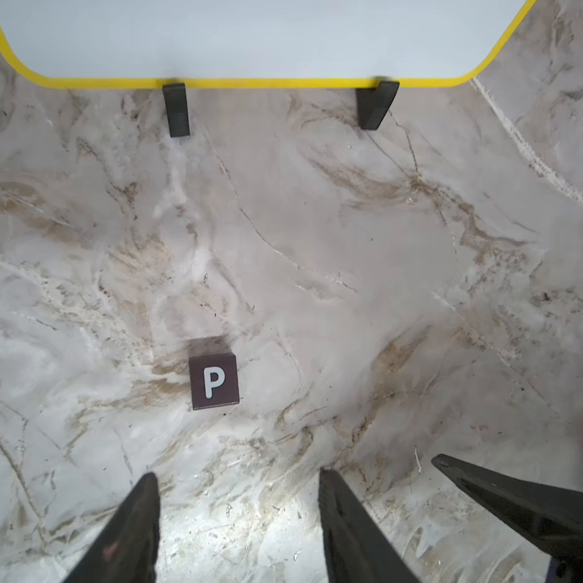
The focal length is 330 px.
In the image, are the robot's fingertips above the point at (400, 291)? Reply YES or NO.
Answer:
NO.
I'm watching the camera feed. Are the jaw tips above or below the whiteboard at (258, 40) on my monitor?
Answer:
Below.
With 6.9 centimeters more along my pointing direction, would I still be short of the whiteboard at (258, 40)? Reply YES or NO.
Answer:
YES.
